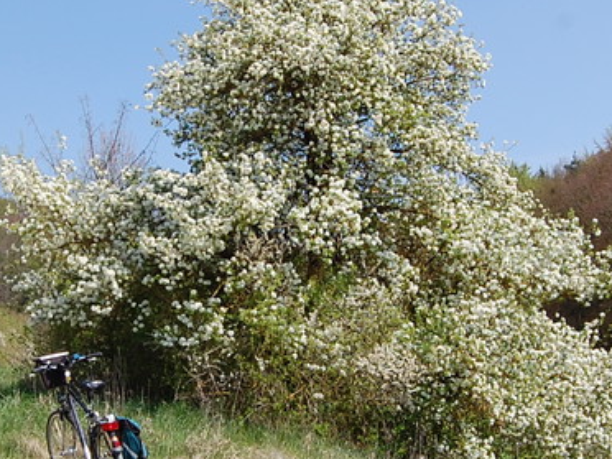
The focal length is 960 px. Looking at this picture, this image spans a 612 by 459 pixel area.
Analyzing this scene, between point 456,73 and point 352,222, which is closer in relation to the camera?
point 352,222

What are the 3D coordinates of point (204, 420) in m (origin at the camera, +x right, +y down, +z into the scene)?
(-1.10, 2.07, 10.30)

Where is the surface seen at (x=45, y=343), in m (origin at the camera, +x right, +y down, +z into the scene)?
(-3.98, 1.73, 14.32)

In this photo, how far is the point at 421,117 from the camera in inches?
532

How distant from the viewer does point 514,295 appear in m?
13.1

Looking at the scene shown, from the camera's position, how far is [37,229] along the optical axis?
41.1 feet

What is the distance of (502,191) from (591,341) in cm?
247

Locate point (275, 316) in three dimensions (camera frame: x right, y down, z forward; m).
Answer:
(-0.36, 1.00, 10.99)

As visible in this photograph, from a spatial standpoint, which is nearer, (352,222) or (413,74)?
(352,222)

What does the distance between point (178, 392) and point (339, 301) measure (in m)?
2.25

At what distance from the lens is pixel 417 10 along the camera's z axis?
14.4 meters

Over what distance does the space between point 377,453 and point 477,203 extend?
14.4 ft

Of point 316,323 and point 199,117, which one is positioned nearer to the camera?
point 316,323

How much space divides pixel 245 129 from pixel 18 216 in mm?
3323

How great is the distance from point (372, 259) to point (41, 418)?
4.90 m

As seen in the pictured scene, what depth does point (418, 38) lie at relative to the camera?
14.5 metres

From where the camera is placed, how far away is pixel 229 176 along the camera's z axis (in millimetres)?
12263

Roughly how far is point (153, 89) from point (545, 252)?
5.89 meters

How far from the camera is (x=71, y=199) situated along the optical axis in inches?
502

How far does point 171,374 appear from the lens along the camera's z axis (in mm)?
11864

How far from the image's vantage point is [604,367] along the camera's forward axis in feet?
41.8
